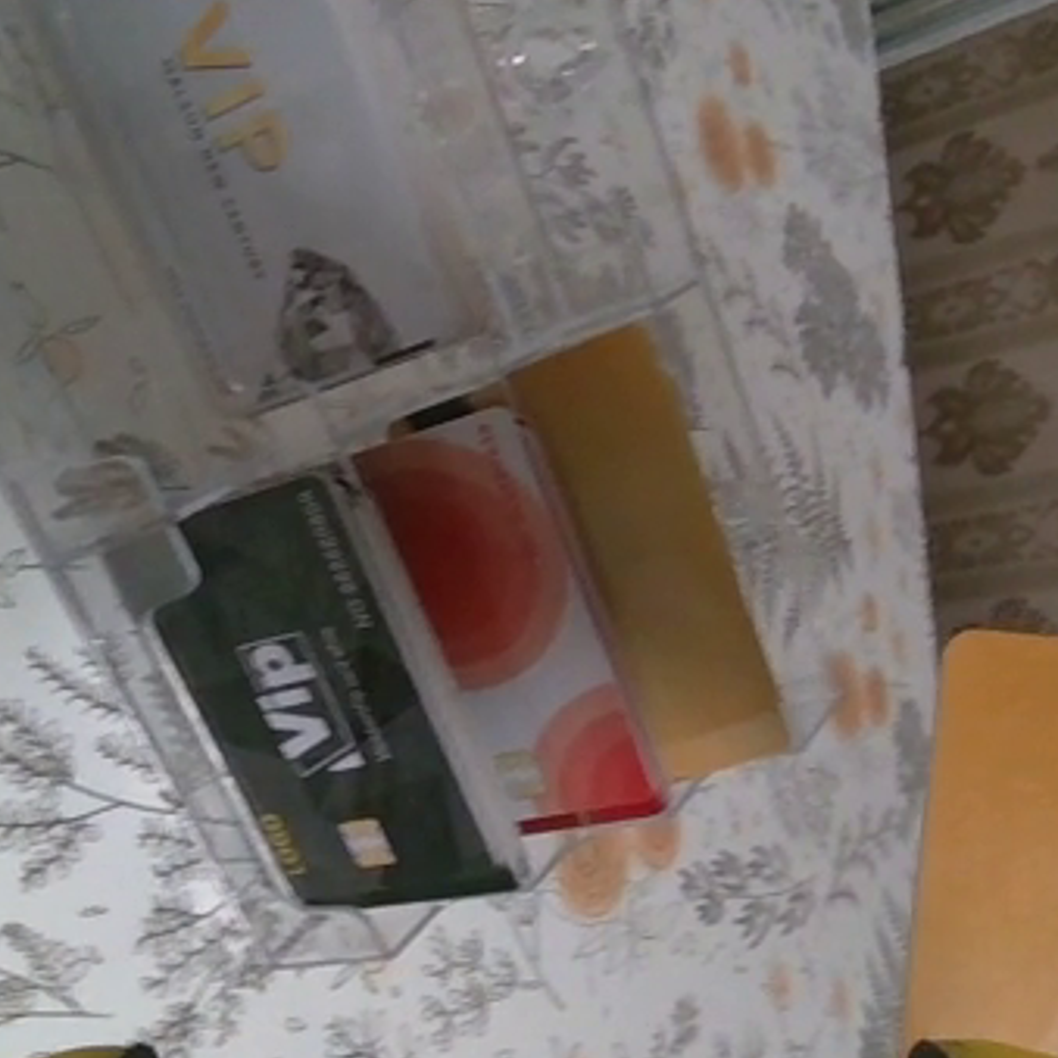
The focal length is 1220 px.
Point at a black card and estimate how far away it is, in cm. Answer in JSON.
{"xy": [288, 653], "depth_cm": 23.0}
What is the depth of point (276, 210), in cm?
21.0
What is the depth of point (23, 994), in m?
0.215
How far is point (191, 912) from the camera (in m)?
0.247
